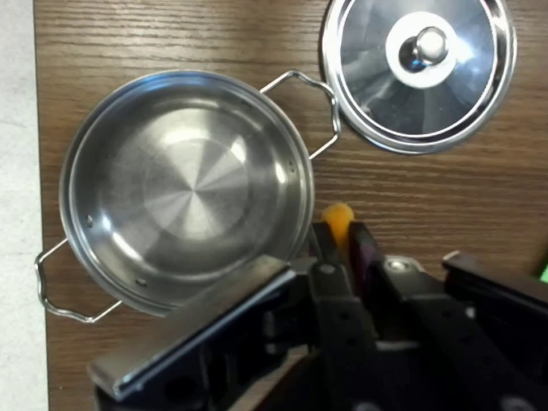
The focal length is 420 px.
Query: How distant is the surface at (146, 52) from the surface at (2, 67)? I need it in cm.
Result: 81.6 centimeters.
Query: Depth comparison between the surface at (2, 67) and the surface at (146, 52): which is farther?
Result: The surface at (2, 67).
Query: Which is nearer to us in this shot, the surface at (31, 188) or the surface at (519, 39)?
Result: The surface at (519, 39).
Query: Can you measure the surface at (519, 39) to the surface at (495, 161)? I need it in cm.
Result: 6.1 centimeters.
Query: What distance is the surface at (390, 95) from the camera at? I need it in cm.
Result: 19.9 centimeters.
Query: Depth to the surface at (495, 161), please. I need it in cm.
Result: 21.2 centimeters.
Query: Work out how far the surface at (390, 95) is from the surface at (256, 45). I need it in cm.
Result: 6.7 centimeters.
